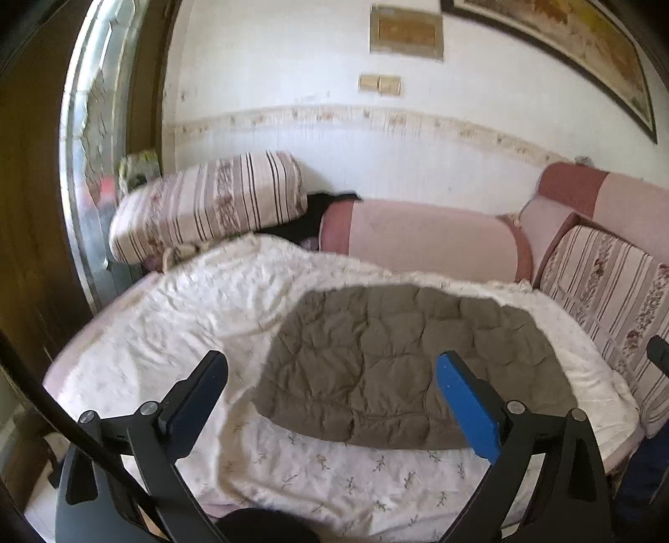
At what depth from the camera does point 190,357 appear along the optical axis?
43.0 centimetres

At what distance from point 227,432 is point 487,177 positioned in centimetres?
126.9

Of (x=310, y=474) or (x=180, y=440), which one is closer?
(x=180, y=440)

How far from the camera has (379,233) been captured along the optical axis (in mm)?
842

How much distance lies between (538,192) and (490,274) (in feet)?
1.95

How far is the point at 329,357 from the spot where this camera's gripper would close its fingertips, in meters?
0.25

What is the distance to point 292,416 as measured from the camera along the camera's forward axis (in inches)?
11.41

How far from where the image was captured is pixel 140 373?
0.36 meters

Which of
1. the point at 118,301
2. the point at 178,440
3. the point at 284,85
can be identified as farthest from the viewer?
the point at 284,85

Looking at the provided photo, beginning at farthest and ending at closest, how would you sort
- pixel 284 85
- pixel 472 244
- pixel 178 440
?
1. pixel 284 85
2. pixel 472 244
3. pixel 178 440

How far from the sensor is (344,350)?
379mm

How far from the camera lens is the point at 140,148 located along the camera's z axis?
84.7cm

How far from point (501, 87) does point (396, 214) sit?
0.87 meters

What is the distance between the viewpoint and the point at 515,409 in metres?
0.06

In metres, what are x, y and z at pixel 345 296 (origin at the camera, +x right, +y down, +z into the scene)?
(0.025, 0.033, 0.499)

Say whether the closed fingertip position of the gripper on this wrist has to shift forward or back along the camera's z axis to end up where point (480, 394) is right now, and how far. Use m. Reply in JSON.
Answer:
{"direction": "back", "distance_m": 0.056}

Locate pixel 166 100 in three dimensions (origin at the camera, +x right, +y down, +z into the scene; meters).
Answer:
(-0.857, -0.925, 0.874)

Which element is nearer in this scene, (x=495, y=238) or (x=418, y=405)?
(x=418, y=405)

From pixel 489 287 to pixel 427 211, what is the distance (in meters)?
0.37

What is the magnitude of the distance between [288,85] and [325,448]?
49.81 inches

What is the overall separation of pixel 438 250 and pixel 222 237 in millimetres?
748

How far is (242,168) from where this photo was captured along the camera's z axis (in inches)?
33.77

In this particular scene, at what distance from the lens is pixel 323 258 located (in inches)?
33.48

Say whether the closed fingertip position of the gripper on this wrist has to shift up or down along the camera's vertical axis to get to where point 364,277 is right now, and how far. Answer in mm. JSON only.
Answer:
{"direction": "up", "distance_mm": 41}

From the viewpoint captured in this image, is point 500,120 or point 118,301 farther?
point 500,120

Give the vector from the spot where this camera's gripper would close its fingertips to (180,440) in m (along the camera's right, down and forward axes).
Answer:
(-0.050, 0.018, -0.069)

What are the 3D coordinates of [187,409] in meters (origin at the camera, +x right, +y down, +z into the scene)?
(-0.050, 0.045, 0.071)
